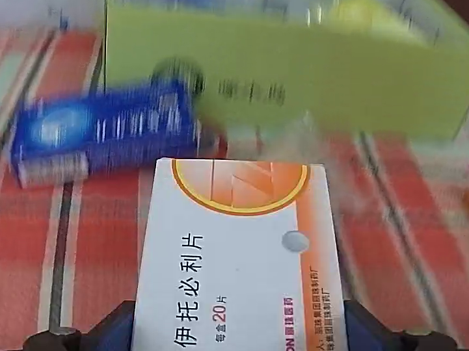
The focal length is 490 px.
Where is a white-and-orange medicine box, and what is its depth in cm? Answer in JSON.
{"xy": [241, 343], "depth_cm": 13.1}
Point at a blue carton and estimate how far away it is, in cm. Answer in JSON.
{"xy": [75, 138], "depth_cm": 26.4}
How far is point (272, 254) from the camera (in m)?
0.151
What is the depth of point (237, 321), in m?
0.136
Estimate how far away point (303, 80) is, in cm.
31.7
